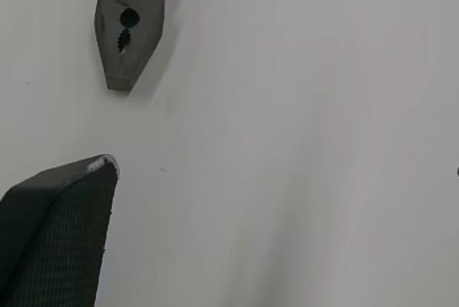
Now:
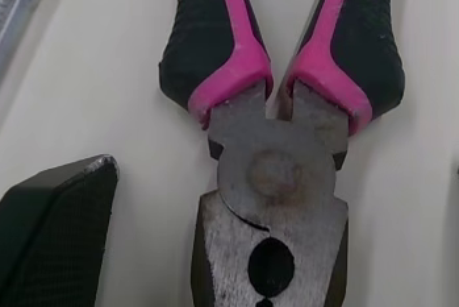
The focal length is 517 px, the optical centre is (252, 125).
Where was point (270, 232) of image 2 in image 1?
[129, 6]
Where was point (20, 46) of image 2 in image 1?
out of view
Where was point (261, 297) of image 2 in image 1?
[124, 27]
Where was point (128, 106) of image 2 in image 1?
out of view
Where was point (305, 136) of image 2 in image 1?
out of view
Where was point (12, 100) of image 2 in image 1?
out of view
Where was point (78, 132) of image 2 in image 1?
out of view
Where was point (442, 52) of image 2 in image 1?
out of view
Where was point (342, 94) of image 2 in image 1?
out of view
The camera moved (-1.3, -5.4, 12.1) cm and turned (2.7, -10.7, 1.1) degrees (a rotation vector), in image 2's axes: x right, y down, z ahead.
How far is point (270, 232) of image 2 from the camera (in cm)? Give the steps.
In image 1: (129, 6)
Lens distortion: small
With the camera's turn undone = (129, 6) rotated by (-2.7, 10.7, -1.1) degrees = (227, 36)
Parallax in y = 36 - 232 = -196 px
Pixels from centre = 36 - 125 = -89 px
Depth = (focal length * move down - pixels from centre * move ahead) / parallax = (517 * (-5.4) - (-89) * 12.1) / (-196) = (-2791.8 - (-1076.9)) / (-196) = -1714.9 / (-196) = 8.7 cm
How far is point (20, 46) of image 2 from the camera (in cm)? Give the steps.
In image 1: out of view, so can't triangulate
Depth ≈ 11.7 cm
